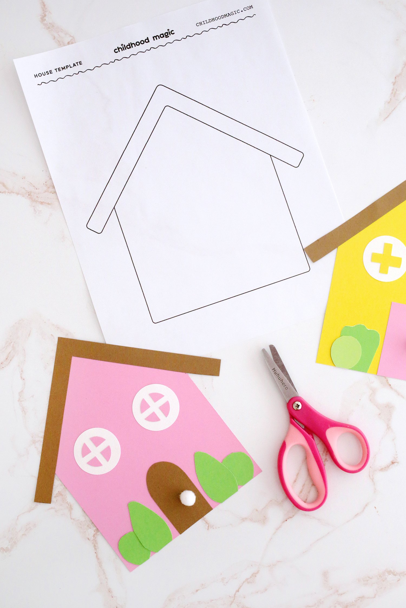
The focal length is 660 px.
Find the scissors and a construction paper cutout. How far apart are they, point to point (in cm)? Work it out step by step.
Scissors: pixel (305, 437), depth: about 53.0 cm
Construction paper cutout: pixel (136, 443), depth: about 53.9 cm
Difference in the image plane: about 13.6 cm
Depth difference = 53.9 - 53.0 = 0.9 cm
Distance = sqrt(difference in the image plane^2 + depth difference^2) = sqrt(13.6^2 + 0.9^2) = 13.6 cm
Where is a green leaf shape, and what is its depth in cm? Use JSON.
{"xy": [149, 527], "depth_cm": 53.8}
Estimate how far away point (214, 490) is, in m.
0.540
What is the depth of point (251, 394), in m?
0.541
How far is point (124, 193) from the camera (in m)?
0.536
